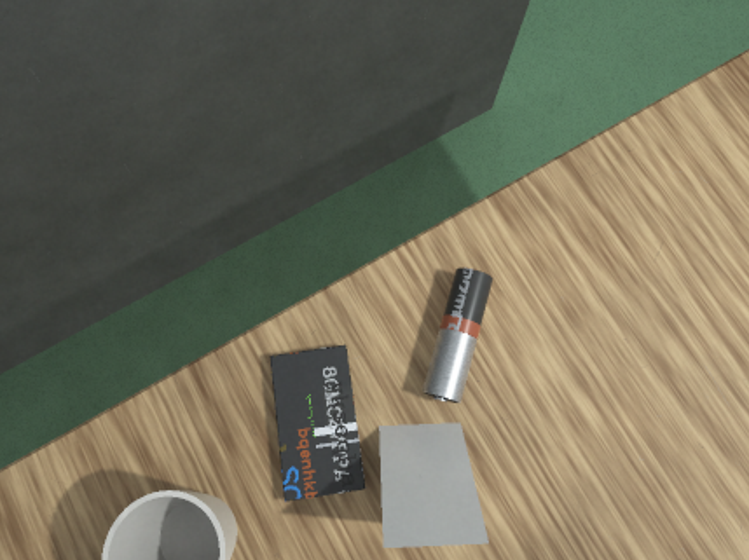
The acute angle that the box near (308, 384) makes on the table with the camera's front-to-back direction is 6°.
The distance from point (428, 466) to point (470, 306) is 8 cm.
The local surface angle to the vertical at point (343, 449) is 90°.
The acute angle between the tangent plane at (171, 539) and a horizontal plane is 0°.
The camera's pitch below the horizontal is 77°.
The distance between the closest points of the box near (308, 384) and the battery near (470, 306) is 4 cm.
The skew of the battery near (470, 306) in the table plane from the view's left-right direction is 73°.
